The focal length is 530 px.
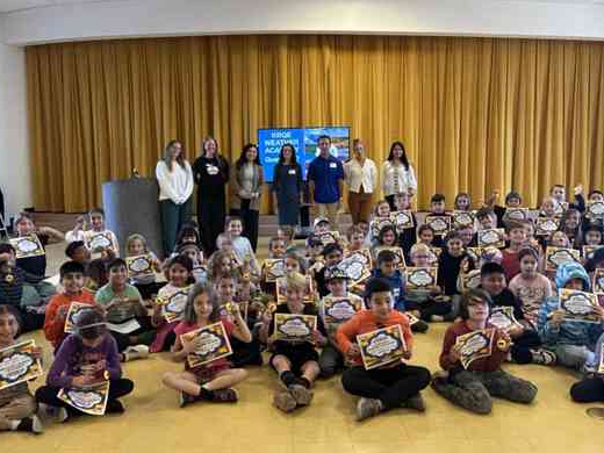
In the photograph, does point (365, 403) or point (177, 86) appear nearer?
point (365, 403)

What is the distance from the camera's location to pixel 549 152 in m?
9.11

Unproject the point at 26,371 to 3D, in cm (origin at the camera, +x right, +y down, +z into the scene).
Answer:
(-145, 76, 286)

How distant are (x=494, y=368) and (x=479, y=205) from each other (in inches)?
251

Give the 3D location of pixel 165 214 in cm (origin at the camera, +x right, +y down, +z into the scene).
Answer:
(-170, -15, 669)

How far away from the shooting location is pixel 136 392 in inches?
132

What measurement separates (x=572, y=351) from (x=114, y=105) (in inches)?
311

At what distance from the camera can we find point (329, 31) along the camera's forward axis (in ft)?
26.2

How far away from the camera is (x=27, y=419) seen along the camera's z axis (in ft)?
9.31

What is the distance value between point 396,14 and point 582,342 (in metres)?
5.92

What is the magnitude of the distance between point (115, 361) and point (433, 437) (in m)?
1.80

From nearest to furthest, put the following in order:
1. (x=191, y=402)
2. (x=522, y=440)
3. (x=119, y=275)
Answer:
(x=522, y=440) → (x=191, y=402) → (x=119, y=275)

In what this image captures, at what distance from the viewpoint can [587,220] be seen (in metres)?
5.90

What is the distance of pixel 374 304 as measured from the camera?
308 centimetres

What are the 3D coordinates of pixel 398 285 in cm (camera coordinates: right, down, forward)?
(82, 50, 449)

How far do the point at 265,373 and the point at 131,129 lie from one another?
6.56 m

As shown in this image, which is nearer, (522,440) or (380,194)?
(522,440)

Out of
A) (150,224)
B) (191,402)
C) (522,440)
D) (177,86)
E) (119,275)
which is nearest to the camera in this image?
(522,440)

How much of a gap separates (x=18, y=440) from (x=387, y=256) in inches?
110

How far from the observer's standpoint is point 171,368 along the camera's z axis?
3.76 m

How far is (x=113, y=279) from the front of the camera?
411 cm

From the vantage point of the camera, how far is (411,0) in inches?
311

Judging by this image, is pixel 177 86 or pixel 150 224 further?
pixel 177 86
